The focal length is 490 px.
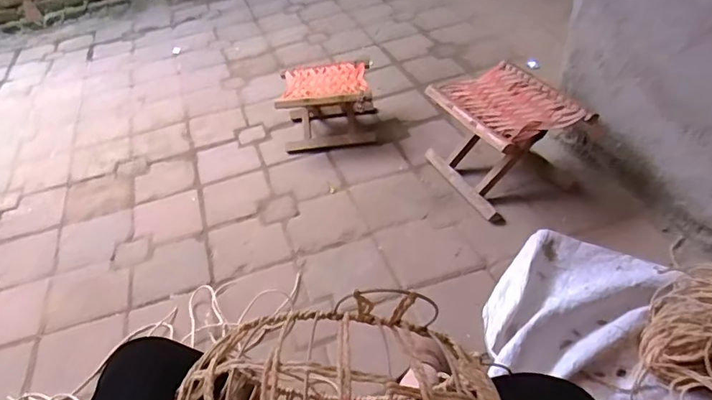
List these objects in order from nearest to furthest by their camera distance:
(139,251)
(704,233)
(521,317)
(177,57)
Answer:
(521,317) → (704,233) → (139,251) → (177,57)

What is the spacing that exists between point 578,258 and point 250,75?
1457 millimetres

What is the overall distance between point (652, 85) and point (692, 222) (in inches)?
12.73

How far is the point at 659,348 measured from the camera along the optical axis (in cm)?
93.3

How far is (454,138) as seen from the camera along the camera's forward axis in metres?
1.546

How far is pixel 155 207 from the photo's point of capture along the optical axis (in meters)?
1.439

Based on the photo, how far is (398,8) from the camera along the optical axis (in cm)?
247.0

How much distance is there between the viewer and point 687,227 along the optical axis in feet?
3.819

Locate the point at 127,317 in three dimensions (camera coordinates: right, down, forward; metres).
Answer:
(-0.537, 0.275, 1.119)

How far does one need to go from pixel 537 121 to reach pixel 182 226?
959 mm

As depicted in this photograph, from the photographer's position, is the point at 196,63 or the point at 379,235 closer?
the point at 379,235

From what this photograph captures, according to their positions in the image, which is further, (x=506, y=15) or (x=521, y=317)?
(x=506, y=15)

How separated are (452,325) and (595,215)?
504mm

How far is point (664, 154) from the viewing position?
3.847ft

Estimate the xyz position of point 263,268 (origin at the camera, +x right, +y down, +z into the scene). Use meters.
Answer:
(-0.227, 0.167, 1.186)

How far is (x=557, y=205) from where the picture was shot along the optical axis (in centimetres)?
129.2

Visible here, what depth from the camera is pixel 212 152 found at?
5.341 ft

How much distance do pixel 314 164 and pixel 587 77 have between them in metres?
0.781

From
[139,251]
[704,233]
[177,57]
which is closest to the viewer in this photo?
[704,233]

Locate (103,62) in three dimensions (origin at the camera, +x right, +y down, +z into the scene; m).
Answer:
(-1.254, -0.683, 2.383)

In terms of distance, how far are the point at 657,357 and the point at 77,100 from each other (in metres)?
2.181

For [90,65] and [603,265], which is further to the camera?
[90,65]

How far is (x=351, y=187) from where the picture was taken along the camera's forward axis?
141.4 centimetres
